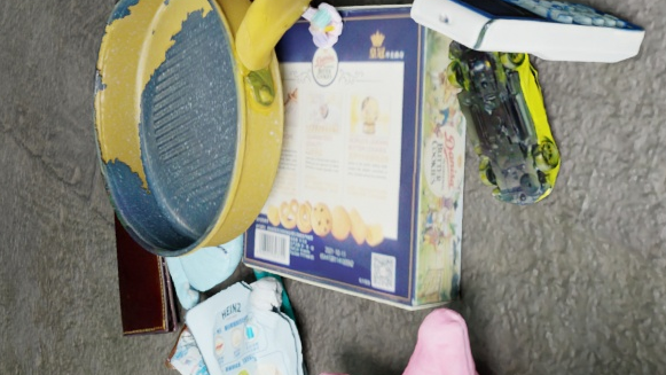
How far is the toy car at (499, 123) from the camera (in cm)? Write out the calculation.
Edge pixels: (487, 52), (531, 204)
True span: about 8.9 cm
Span in pixels = sqrt((531 - 487)^2 + (204 - 52)^2) = 158 px
Focal length: about 1050 px
Depth = focal length * true span / span in pixels = 1050 * 8.9 / 158 = 59.1 cm
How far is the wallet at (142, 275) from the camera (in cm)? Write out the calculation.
Edge pixels: (115, 216), (124, 335)
True span: about 10.5 cm
Span in pixels = sqrt((124 - 115)^2 + (335 - 216)^2) = 119 px
Depth = focal length * true span / span in pixels = 1050 * 10.5 / 119 = 92.6 cm
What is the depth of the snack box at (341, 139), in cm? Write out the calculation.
Edge pixels: (380, 4), (382, 303)
True span: about 19.6 cm
Span in pixels = sqrt((382 - 380)^2 + (303 - 4)^2) = 299 px
Depth = focal length * true span / span in pixels = 1050 * 19.6 / 299 = 68.8 cm
